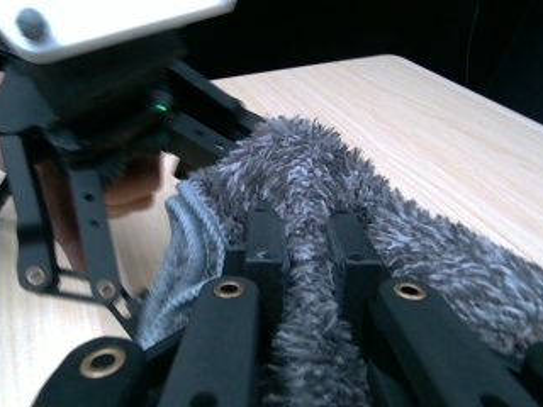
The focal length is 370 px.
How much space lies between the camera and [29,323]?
0.22 metres

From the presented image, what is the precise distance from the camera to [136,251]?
27.1cm

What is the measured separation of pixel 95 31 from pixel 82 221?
65mm

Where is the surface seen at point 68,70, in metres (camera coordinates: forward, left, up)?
(0.104, 0.059, 0.039)

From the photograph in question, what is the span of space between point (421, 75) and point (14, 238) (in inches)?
22.55

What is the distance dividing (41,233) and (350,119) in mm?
390

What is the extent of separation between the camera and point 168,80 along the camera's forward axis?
15.4 centimetres

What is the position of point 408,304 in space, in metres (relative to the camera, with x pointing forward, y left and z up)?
(0.065, -0.024, -0.018)

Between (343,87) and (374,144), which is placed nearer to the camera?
(374,144)

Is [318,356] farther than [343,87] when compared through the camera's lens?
No

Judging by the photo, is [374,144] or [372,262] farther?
[374,144]

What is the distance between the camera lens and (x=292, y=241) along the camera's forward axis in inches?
3.50

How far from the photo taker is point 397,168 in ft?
1.24

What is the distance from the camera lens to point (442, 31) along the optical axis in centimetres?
129.8

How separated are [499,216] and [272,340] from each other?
0.33 m

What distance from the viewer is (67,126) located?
0.416 ft

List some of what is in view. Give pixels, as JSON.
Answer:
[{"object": "grey fuzzy cloth", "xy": [430, 246]}]

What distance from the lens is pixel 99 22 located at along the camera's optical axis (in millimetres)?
92
